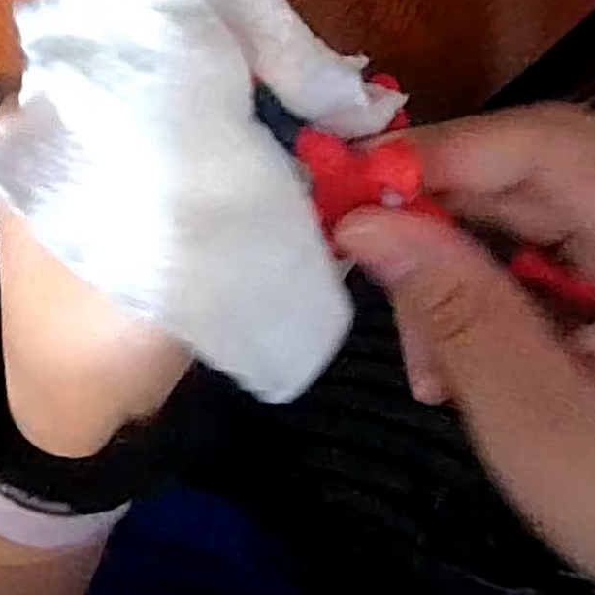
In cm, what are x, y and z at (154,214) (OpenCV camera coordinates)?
(-2.5, -1.5, 11.8)

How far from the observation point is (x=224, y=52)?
12.6 centimetres

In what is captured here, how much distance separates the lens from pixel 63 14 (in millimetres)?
125

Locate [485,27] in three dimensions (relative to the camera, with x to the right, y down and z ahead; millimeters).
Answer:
(189, -282, 706)

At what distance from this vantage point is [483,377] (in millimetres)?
142

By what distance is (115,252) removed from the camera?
0.120 m

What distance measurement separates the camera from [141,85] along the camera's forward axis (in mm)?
119

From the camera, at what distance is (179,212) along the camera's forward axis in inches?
4.66

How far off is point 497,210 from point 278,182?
0.155 ft

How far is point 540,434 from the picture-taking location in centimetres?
14.3

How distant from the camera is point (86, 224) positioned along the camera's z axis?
119mm

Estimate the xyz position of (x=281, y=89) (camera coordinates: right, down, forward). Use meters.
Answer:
(-0.004, -0.044, 0.139)

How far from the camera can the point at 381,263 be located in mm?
142

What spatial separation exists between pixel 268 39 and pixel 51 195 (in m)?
0.054

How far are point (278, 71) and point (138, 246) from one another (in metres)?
0.048
